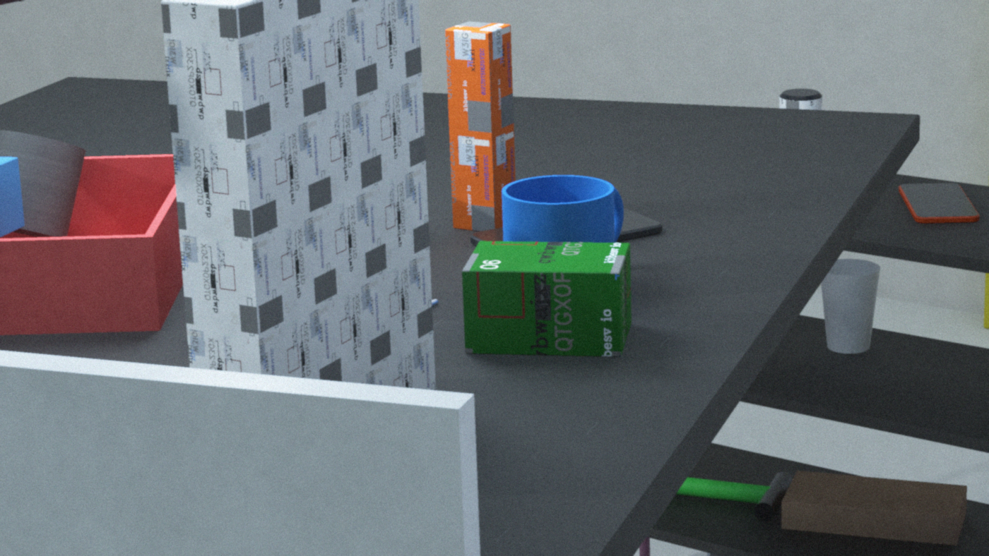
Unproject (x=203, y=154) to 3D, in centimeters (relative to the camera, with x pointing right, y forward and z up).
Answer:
(-17.4, 130.9, 7.4)

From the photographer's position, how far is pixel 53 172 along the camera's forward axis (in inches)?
71.90

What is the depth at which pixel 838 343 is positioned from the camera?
2.848 m

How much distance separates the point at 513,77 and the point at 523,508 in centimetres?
365.5

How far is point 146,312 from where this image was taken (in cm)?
167.5

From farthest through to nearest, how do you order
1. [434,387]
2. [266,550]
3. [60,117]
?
[60,117] > [434,387] > [266,550]

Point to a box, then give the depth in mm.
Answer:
(547, 298), 1580 mm

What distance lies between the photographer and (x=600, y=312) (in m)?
1.577

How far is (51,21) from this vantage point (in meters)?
5.790

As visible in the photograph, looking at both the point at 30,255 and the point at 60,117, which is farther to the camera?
the point at 60,117

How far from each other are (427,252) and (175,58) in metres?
0.267

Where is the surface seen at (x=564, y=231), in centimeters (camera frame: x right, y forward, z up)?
(5.4, 169.2, 3.6)

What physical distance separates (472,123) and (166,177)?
0.888 feet

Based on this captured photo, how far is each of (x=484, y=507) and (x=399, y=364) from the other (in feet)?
0.587

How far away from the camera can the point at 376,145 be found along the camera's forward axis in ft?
4.662

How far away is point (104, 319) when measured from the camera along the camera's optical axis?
167.7 cm

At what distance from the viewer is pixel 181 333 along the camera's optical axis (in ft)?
5.482
